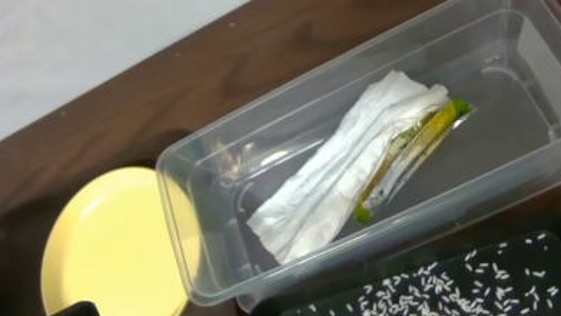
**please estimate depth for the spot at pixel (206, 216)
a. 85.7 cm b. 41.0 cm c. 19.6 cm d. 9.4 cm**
b. 41.0 cm

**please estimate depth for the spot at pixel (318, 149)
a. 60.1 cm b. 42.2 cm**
b. 42.2 cm

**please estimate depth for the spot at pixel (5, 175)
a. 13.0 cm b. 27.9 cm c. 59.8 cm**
c. 59.8 cm

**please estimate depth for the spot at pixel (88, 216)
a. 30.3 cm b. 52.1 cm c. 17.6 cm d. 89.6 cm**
b. 52.1 cm

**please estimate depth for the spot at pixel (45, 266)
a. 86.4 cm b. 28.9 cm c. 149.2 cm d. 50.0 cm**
d. 50.0 cm

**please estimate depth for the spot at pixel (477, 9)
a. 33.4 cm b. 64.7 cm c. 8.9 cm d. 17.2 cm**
a. 33.4 cm

